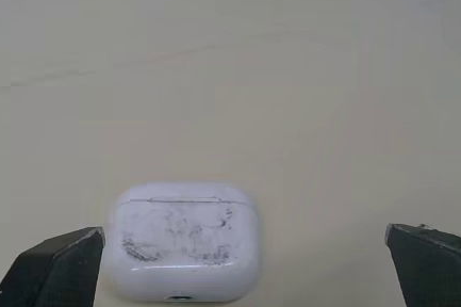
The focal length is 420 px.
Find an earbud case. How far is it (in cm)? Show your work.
Pixel: (182, 240)
Edge pixels: (182, 182), (182, 302)
Span in pixels = 302 - 182 = 120 px
True span ≈ 4.1 cm
Distance from the camera = focal length × true span / span in pixels = 420 × 4.1 / 120 = 14.3 cm
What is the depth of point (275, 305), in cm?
14.1
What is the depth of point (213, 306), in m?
0.142
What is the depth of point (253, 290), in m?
0.146
